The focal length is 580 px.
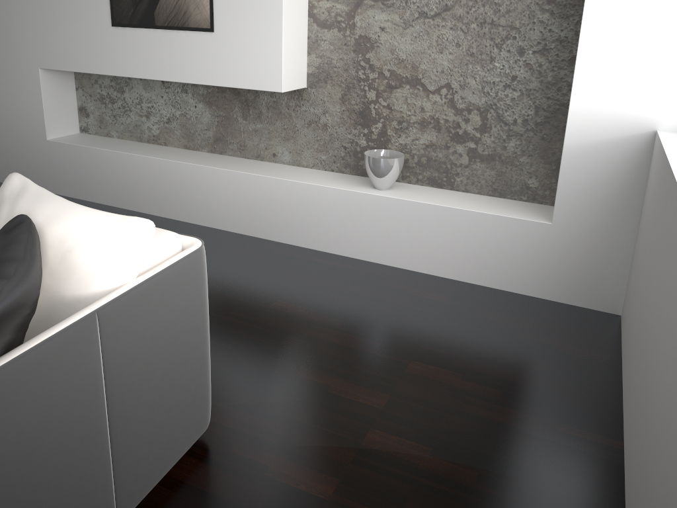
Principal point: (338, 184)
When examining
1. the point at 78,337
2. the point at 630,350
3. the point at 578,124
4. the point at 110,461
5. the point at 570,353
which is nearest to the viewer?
the point at 78,337

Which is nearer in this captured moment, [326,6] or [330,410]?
[330,410]

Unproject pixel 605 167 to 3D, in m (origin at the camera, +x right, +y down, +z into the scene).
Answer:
(1.18, -0.07, 2.56)

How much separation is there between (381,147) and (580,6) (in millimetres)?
1225

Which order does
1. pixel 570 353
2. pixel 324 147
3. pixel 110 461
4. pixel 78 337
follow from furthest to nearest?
pixel 324 147, pixel 570 353, pixel 110 461, pixel 78 337

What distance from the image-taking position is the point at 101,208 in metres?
3.86

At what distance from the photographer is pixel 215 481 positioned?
65.8 inches

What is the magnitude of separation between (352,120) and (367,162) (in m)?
0.35

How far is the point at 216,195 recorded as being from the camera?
11.5 feet

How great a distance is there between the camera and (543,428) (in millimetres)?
1934

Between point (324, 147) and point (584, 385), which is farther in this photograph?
point (324, 147)

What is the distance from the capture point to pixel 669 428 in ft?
3.99

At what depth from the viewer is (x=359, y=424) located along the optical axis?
1.92 meters

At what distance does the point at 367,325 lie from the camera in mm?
2533

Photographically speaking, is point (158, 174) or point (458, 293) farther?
point (158, 174)

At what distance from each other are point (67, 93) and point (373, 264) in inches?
100

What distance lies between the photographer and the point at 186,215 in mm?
3644

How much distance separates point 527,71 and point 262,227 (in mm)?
1693

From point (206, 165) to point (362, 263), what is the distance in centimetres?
113

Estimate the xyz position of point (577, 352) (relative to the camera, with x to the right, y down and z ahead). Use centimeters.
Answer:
(98, 69, 238)

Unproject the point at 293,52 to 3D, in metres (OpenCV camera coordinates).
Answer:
(-0.24, -0.72, 3.19)

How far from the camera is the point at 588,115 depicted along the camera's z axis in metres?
2.54

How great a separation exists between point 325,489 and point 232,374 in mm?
638
